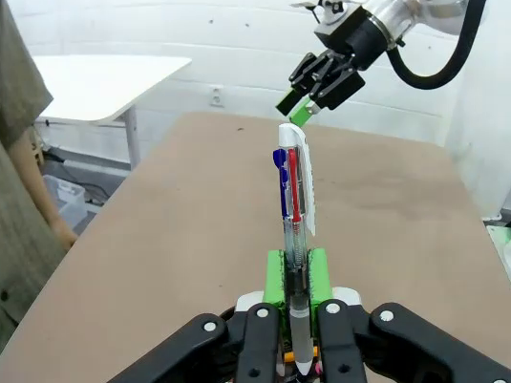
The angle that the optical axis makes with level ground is 36 deg.
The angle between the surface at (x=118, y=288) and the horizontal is 0 deg.
